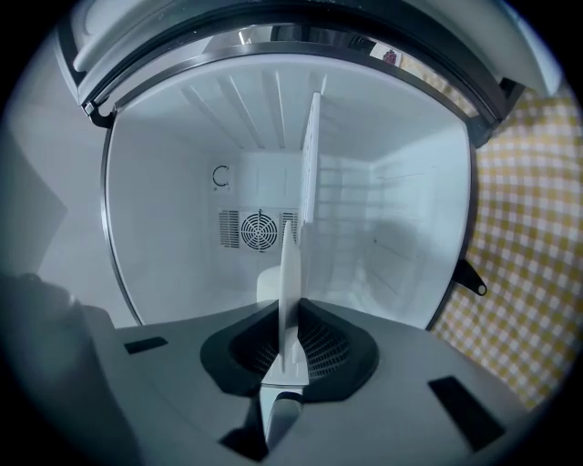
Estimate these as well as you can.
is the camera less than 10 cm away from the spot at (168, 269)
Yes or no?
No

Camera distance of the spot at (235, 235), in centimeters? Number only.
30.5

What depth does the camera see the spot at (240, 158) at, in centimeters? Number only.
26.5

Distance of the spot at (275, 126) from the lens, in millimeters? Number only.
167

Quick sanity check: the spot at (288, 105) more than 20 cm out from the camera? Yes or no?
No

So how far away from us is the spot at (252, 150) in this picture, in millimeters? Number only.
253

